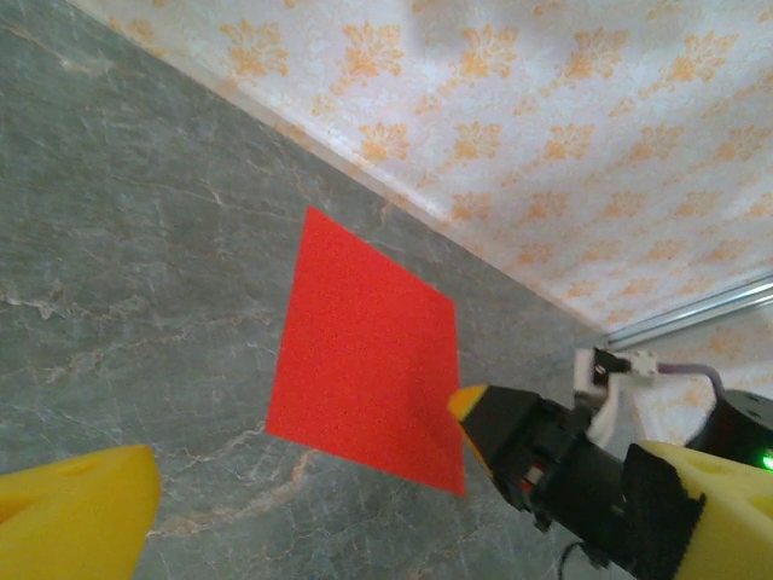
the red paper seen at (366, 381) fingertip range: 10.8 inches
